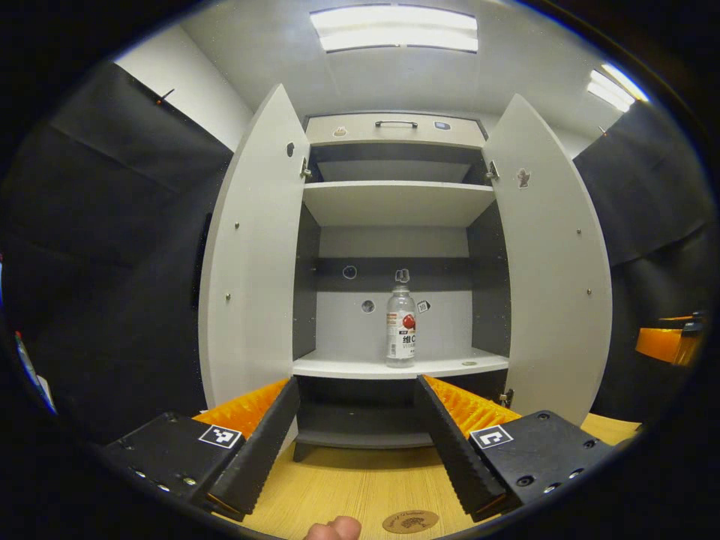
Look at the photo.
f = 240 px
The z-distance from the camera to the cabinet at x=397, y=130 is 20.1 inches.
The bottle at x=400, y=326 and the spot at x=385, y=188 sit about 12.8 inches from each other.
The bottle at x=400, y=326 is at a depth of 17.5 inches.
